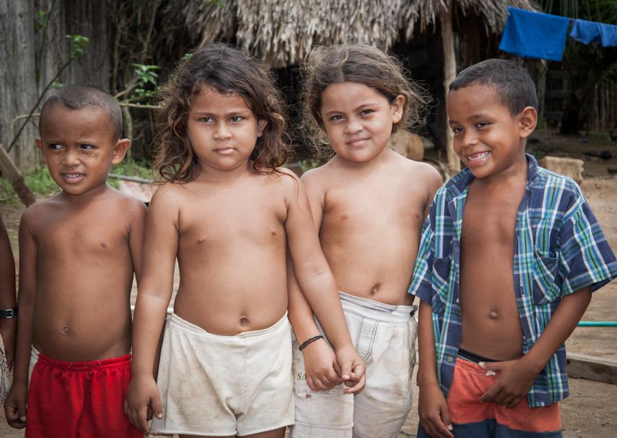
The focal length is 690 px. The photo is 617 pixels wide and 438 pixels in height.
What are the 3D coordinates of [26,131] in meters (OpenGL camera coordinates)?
(-3.03, 0.94, -7.38)

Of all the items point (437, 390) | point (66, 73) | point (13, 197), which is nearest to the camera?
point (437, 390)

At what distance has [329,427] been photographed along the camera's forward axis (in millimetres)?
2061

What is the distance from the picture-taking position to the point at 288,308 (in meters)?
2.12

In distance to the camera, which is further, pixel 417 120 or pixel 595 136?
pixel 595 136

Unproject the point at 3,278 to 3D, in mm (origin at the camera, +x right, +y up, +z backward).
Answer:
(-967, -189, -2176)

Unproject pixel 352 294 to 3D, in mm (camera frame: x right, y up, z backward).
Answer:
(139, -236, -2154)

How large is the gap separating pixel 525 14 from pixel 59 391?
842 centimetres

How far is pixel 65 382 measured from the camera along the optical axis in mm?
2064

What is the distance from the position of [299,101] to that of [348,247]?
29.7 inches

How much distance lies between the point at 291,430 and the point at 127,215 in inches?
33.1

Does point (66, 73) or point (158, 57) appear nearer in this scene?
point (66, 73)

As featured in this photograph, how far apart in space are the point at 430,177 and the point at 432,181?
15 mm

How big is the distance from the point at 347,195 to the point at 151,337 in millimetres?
748

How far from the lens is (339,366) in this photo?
6.59 ft

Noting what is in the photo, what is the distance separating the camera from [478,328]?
1.98 meters

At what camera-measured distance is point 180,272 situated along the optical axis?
208cm

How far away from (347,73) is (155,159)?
671mm

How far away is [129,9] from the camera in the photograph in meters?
9.14

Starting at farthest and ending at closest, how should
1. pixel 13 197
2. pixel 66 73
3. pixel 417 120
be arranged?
pixel 66 73 → pixel 13 197 → pixel 417 120

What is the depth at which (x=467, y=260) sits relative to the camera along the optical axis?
6.64 feet

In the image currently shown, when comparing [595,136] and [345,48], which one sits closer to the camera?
[345,48]

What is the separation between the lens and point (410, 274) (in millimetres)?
2203
